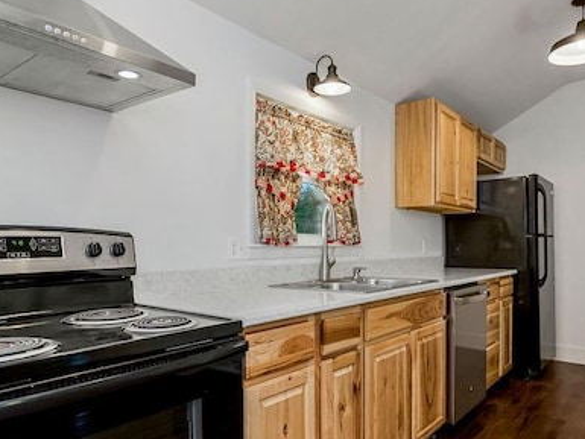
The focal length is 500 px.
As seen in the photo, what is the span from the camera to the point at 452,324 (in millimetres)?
2772

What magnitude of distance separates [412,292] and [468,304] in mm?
753

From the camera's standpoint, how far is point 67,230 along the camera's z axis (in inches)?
65.1

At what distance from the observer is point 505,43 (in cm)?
345

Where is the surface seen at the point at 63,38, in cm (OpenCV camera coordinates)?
(-55, -44, 121)

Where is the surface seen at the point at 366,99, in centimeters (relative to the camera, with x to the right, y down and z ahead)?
(50, -81, 338)

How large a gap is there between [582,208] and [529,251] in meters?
1.02

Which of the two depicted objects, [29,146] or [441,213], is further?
[441,213]

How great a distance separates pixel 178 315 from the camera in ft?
4.99

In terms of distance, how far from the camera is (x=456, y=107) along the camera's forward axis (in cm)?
418

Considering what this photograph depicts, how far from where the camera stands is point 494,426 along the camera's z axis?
2.95 m

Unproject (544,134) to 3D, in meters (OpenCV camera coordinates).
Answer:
(2.36, -0.79, 4.68)

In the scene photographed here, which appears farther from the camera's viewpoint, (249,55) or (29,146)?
(249,55)

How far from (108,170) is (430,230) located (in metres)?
2.99

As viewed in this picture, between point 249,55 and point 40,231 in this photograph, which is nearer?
point 40,231

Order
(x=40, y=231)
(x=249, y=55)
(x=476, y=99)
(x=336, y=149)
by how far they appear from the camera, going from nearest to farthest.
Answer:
(x=40, y=231)
(x=249, y=55)
(x=336, y=149)
(x=476, y=99)

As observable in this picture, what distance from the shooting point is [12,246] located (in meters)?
1.50

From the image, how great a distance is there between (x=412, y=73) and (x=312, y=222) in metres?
1.29

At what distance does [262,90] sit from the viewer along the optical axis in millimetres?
2539

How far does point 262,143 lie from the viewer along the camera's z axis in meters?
2.51

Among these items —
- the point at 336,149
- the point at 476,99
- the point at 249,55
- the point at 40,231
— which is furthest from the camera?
the point at 476,99

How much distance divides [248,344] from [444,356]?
1.63m

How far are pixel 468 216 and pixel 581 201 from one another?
1129 mm
